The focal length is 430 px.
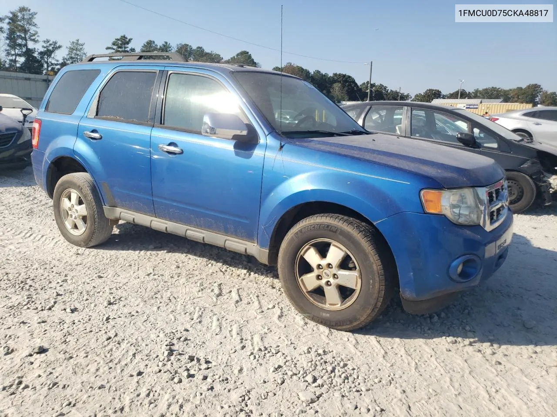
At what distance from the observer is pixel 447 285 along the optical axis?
2.80 metres

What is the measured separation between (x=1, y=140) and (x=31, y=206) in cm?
259

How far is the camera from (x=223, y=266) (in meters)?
4.22

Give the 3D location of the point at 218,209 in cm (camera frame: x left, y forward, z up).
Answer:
(50, 355, -1)

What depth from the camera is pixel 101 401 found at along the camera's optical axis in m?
2.30

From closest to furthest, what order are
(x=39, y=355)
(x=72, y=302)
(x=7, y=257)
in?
(x=39, y=355) → (x=72, y=302) → (x=7, y=257)

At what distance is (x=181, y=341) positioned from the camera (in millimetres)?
2912

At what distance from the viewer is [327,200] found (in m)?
2.99

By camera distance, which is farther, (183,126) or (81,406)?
(183,126)

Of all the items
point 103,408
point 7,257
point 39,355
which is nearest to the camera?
point 103,408

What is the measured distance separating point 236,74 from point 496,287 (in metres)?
2.99

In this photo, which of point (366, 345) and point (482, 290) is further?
point (482, 290)

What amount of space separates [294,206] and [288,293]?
67cm

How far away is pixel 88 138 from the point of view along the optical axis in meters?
4.30

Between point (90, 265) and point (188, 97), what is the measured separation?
6.18ft

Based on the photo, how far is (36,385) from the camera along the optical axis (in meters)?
2.42

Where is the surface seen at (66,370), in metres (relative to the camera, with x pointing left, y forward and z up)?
(1.26, 2.55, -0.96)

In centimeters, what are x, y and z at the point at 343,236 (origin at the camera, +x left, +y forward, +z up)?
(-45, 294, -19)

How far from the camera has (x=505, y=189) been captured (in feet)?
11.3

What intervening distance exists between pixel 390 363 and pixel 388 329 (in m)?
0.46

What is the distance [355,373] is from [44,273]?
296 centimetres

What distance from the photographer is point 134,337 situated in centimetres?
293

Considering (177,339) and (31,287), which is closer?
(177,339)
